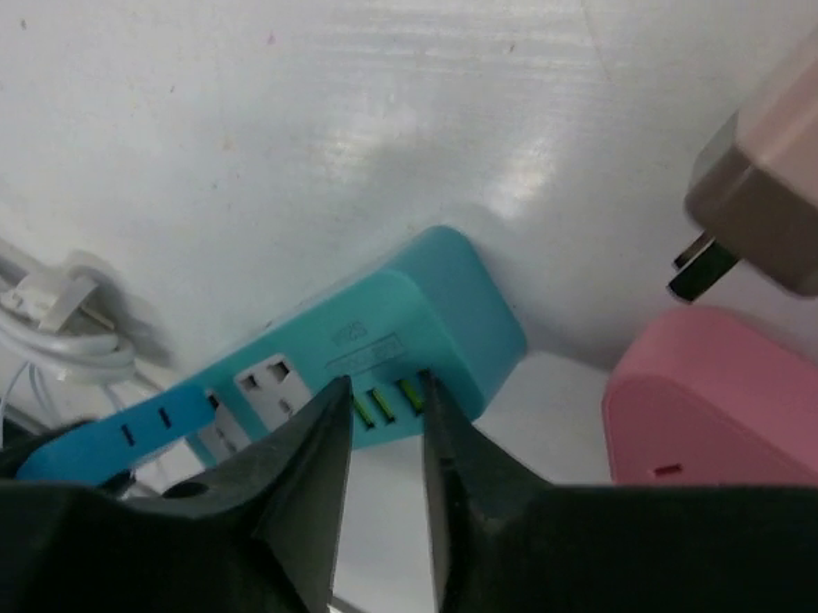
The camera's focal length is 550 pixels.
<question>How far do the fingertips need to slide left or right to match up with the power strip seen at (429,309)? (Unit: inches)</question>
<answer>right: 0.4 in</answer>
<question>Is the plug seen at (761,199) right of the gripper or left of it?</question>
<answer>right</answer>
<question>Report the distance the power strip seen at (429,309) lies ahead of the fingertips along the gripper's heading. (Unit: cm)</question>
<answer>approximately 0.8 cm</answer>
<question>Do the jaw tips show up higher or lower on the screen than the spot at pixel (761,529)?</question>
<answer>higher</answer>
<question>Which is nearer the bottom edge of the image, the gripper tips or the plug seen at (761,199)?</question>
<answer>the gripper tips</answer>
